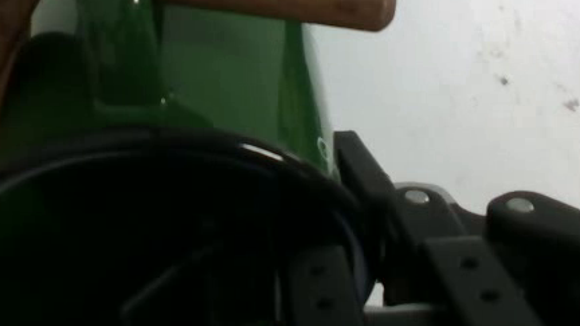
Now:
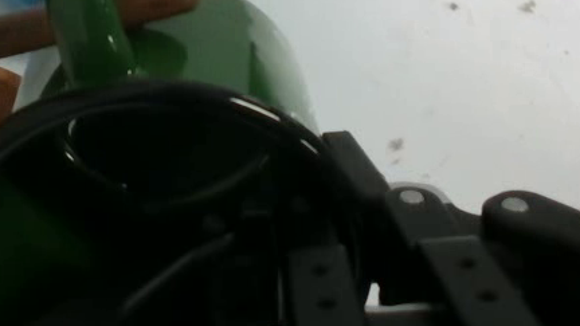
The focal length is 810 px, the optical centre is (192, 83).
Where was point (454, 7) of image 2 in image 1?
[504, 82]
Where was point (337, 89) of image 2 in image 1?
[378, 129]
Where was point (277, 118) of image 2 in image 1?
moved
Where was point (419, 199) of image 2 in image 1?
on the gripper
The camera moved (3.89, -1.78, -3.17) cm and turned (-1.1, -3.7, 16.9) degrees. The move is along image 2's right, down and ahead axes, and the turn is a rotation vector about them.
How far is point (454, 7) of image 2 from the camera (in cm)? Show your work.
In image 1: (504, 82)
Lens distortion: small
With the camera's turn undone = (504, 82) rotated by (1.1, 3.7, -16.9) degrees = (549, -35)
Shift in x = 549 - 454 = 95 px
Pixels from centre = 549 - 192 = 357 px
Depth = (focal length * move right - pixels from centre * move ahead) / shift = (810 * 3.89 - 357 * (-3.17)) / 95 = (3150.9 - (-1131.69)) / 95 = 4282.59 / 95 = 45.1 cm
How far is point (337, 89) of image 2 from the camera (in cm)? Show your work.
In image 1: (378, 129)
Lens distortion: small
With the camera's turn undone = (378, 129) rotated by (1.1, 3.7, -16.9) degrees = (436, 50)
Shift in x = 436 - 337 = 99 px
Pixels from centre = 436 - 192 = 244 px
Depth = (focal length * move right - pixels from centre * move ahead) / shift = (810 * 3.89 - 244 * (-3.17)) / 99 = (3150.9 - (-773.48)) / 99 = 3924.38 / 99 = 39.6 cm
